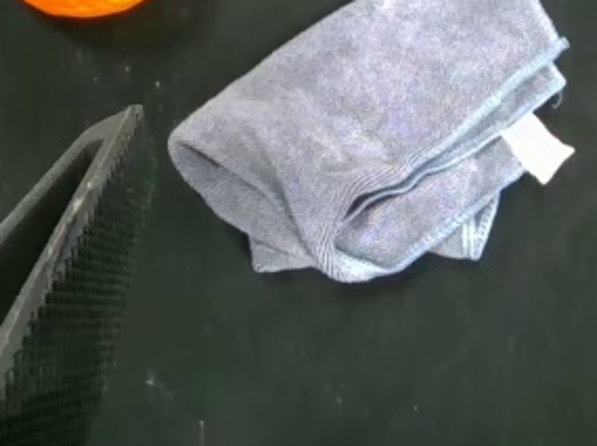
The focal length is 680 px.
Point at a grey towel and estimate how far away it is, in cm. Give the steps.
Location: (382, 112)
Edge pixels: (319, 21), (476, 256)
Size in pixels = √((476 - 319)² + (256 - 21)²) = 283 px
Real size ≈ 12.0 cm
Distance = focal length · real size / size in pixels = 680 · 12.0 / 283 = 28.8 cm
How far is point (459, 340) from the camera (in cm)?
28.5
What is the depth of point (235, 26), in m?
0.293
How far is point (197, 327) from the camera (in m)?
0.248
